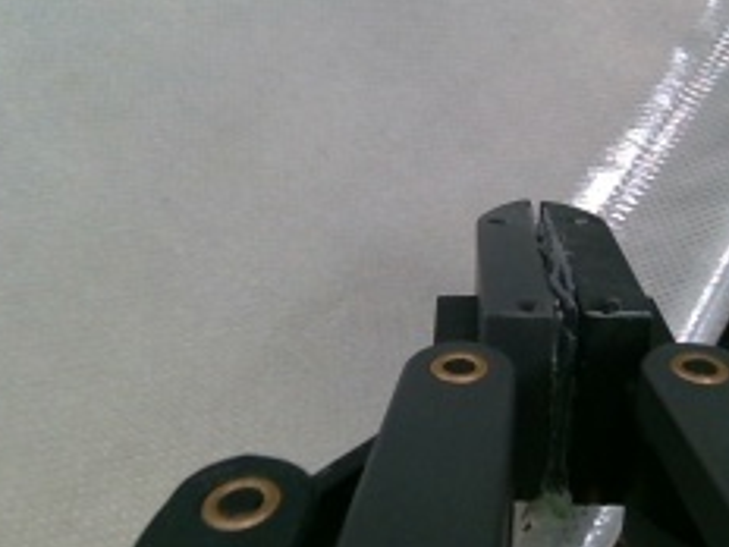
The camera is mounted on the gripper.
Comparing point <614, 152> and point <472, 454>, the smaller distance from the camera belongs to point <472, 454>.
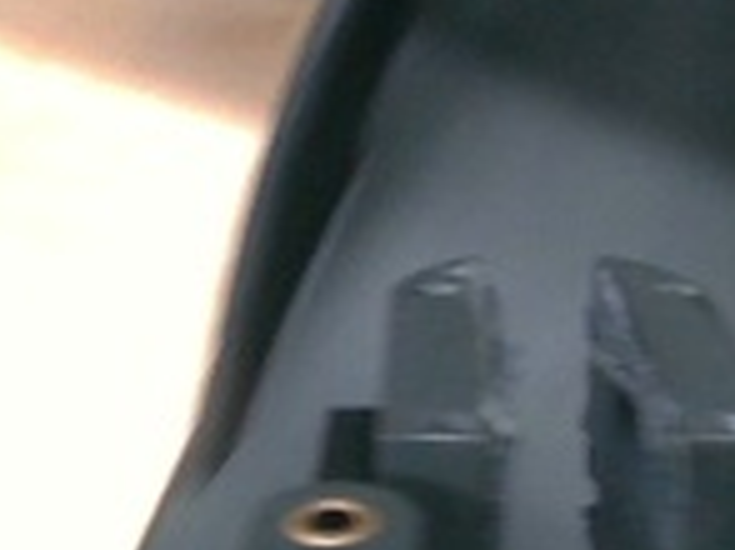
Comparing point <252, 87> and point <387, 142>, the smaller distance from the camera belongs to point <387, 142>.
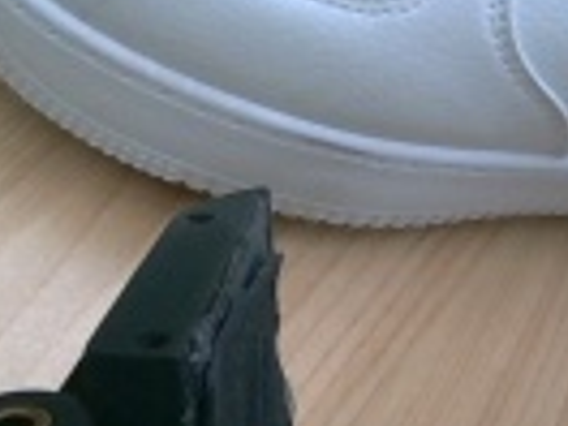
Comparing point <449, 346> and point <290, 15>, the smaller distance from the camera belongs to point <290, 15>.
